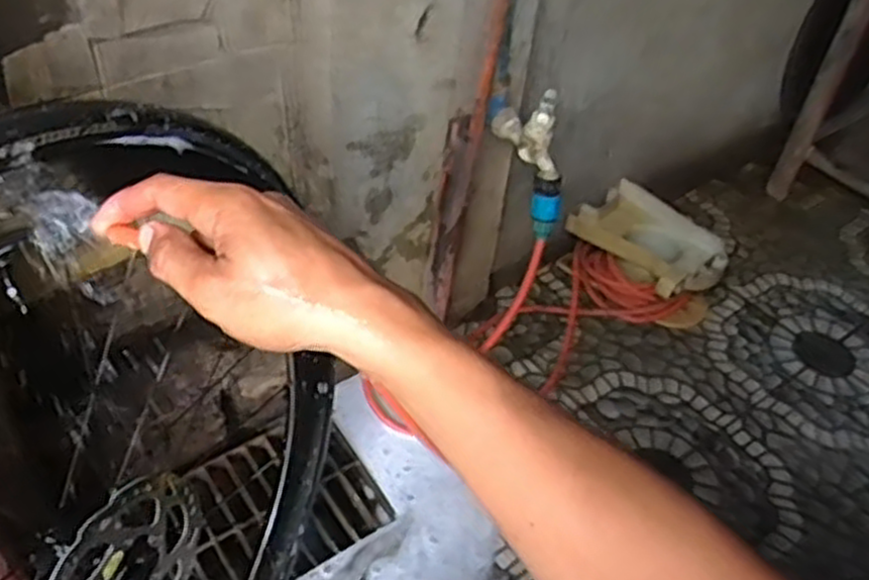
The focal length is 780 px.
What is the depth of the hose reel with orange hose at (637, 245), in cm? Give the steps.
Edges: (580, 205), (697, 324)
Real size ≈ 28.0 cm
Size in the image = √((697 - 580)² + (324 - 205)²) = 167 px
Distance from the camera = focal length · real size / size in the image = 780 · 28.0 / 167 = 130.8 cm
